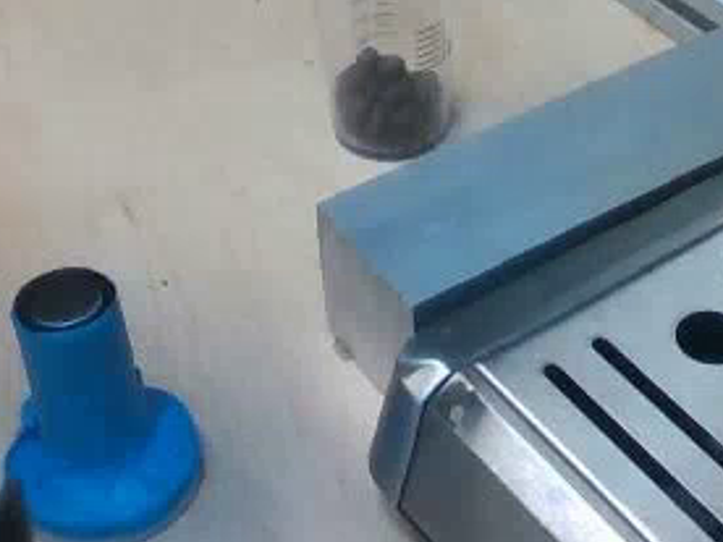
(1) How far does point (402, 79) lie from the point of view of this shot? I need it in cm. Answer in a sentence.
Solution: Its depth is about 52.0 centimetres.
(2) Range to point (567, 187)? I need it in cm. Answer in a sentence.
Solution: The depth is 45.0 centimetres.
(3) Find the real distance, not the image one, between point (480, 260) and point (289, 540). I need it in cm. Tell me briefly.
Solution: Just about 9.0 centimetres.
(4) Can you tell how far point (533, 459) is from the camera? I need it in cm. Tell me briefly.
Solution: Approximately 37.4 centimetres.
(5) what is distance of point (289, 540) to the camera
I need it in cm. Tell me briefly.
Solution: Roughly 43.0 centimetres.
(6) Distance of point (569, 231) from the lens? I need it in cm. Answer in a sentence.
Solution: Point (569, 231) sits about 43.8 centimetres away.
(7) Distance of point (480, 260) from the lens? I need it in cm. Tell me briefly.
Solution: About 43.1 centimetres.
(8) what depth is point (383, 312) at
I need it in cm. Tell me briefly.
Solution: Depth: 43.9 centimetres.
